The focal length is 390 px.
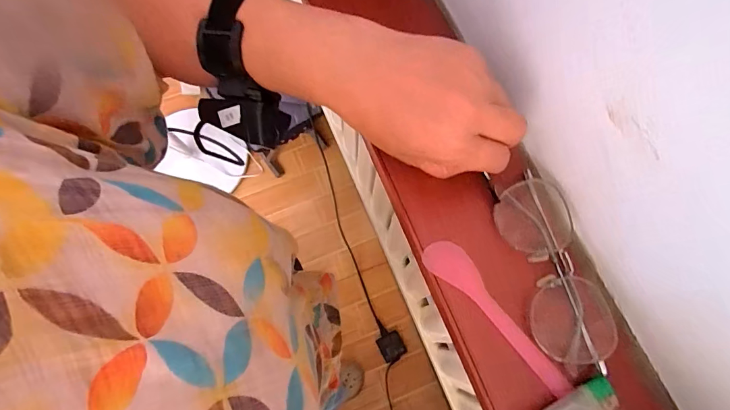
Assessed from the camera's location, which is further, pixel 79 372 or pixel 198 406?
pixel 198 406

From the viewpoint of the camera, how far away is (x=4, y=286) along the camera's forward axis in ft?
0.506

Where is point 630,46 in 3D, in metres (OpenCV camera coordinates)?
(0.459, -0.273, 0.675)

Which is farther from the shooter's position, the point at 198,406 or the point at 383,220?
the point at 383,220

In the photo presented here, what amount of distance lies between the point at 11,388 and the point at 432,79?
231 mm

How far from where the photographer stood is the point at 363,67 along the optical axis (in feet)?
0.771

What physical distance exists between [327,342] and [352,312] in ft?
2.924

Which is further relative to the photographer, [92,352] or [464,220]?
[464,220]

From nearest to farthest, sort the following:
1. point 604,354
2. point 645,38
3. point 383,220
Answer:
point 604,354 → point 645,38 → point 383,220

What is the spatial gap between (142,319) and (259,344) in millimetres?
74

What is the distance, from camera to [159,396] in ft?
0.604

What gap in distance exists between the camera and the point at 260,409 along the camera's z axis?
225 millimetres

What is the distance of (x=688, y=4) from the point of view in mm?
603

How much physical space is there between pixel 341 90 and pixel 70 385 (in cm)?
19.9

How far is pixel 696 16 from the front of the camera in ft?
1.986

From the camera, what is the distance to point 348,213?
1.422 meters

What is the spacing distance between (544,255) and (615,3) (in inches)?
23.44

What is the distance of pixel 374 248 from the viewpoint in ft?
4.599

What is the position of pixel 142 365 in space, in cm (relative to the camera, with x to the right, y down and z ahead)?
(-10.2, 7.4, 18.0)

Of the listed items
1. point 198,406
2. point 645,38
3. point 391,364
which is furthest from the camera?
point 391,364

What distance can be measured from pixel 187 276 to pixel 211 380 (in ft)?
0.188

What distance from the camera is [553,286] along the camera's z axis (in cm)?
26.5

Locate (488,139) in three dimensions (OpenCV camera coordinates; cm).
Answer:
(7.7, -4.1, 24.2)
